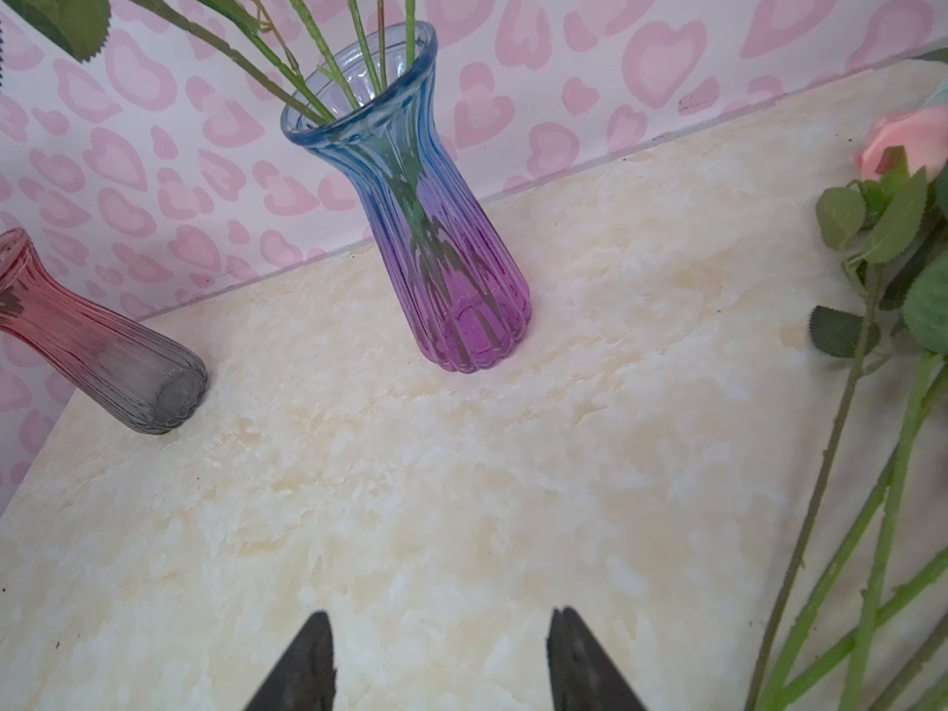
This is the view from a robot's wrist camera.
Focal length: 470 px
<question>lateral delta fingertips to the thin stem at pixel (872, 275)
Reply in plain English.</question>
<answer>To be in line with the thin stem at pixel (872, 275), the fingertips should slide 261 mm to the right.</answer>
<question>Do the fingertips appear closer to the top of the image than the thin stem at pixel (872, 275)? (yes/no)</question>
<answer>No.</answer>
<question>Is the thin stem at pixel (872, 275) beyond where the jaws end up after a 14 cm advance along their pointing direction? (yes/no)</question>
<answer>yes</answer>
